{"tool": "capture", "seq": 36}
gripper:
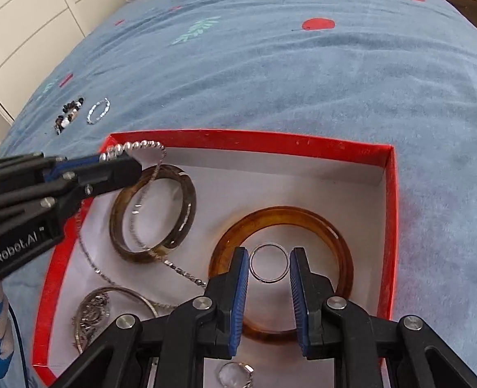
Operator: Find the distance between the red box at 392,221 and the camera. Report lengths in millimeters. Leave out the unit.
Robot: 90
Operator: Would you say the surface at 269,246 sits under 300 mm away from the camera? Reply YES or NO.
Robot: YES
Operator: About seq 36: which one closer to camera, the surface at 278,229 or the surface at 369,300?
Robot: surface at 369,300
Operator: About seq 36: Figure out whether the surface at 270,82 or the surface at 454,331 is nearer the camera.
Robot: surface at 454,331
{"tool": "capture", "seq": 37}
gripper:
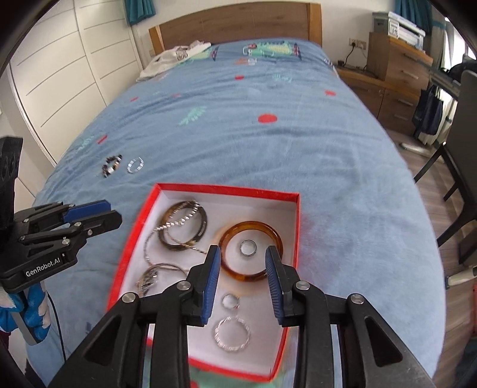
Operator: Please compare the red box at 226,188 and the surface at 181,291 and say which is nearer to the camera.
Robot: surface at 181,291
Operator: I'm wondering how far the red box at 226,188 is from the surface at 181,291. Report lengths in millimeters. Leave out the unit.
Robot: 167
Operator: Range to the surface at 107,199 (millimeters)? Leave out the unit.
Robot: 296
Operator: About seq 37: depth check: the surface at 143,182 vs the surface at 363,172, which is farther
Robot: surface at 143,182
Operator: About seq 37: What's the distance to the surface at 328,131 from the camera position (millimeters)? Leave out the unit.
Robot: 330
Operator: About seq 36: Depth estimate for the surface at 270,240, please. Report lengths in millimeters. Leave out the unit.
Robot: 140
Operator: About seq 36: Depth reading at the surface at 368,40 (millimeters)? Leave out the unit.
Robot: 216
